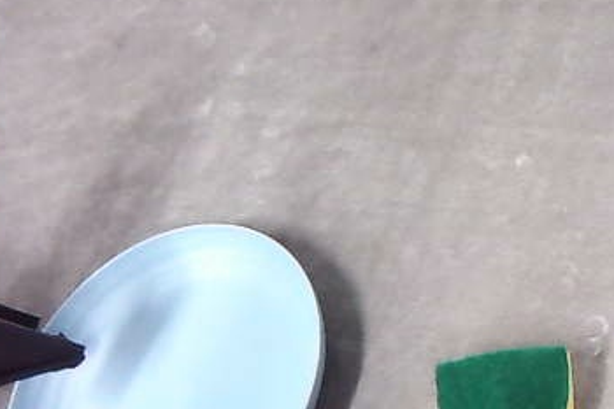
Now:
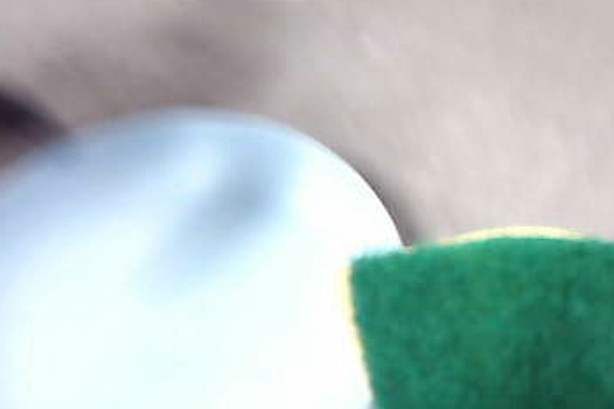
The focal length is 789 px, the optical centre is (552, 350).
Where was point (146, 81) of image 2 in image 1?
[114, 217]
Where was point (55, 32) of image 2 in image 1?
[48, 203]
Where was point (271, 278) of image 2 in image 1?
[219, 333]
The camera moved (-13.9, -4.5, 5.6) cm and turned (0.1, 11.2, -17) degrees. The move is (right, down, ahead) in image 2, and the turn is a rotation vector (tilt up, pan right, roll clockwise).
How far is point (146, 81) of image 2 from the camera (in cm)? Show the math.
Same point in image 1: (114, 217)
Lens distortion: small
Corrected for the turn = (114, 217) rotated by (-0.1, -11.2, 17) degrees = (-43, 37)
Shift in x = -43 - 146 = -189 px
Pixels from centre = -43 - 552 = -595 px
Depth = (focal length * move right - pixels from centre * move ahead) / shift = (789 * (-13.9) - (-595) * 5.6) / (-189) = (-10967.1 - (-3332)) / (-189) = -7635.1 / (-189) = 40.4 cm
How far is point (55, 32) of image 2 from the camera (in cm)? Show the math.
Same point in image 1: (48, 203)
Lens distortion: small
Corrected for the turn = (48, 203) rotated by (-0.1, -11.2, 17) degrees = (-120, -7)
Shift in x = -120 - 55 = -175 px
Pixels from centre = -120 - 552 = -672 px
Depth = (focal length * move right - pixels from centre * move ahead) / shift = (789 * (-13.9) - (-672) * 5.6) / (-175) = (-10967.1 - (-3763.2)) / (-175) = -7203.9 / (-175) = 41.2 cm
